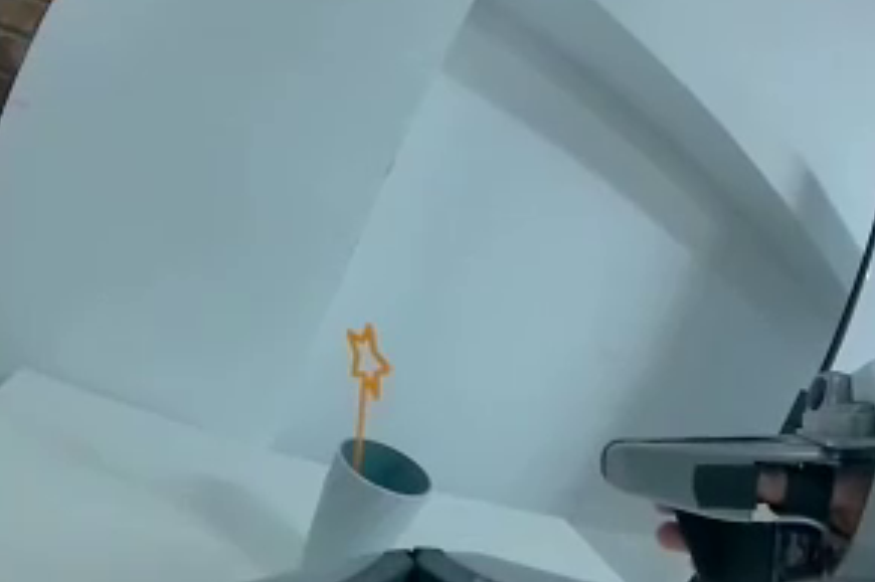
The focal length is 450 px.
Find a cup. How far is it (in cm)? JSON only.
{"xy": [366, 514], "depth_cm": 30.8}
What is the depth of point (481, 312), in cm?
74.6
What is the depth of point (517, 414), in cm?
82.4
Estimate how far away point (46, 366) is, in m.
0.42
